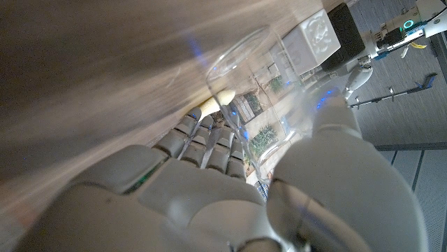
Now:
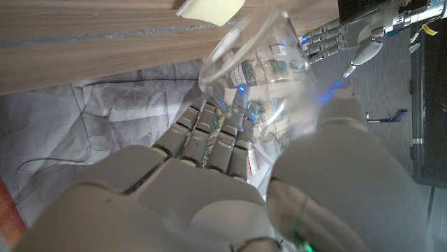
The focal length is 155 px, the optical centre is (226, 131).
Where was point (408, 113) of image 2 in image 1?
[438, 75]
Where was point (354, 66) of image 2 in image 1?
[350, 91]
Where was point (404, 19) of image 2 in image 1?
[386, 47]
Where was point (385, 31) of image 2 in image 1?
[371, 57]
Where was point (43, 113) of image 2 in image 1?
hidden
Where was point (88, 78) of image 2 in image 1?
hidden
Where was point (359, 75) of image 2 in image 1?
hidden
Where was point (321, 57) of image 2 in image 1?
[316, 87]
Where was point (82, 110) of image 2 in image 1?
hidden
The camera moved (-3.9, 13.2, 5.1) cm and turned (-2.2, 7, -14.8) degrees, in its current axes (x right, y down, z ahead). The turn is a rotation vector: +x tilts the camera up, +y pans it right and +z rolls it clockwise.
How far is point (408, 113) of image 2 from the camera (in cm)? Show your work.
Same point in image 1: (438, 75)
Lens distortion: small, but non-square pixels can throw off triangulation
Depth by eye ≈ 151.8 cm
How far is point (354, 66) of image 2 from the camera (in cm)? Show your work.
Same point in image 1: (350, 91)
Lens distortion: small, but non-square pixels can throw off triangulation
Depth by eye ≈ 43.7 cm
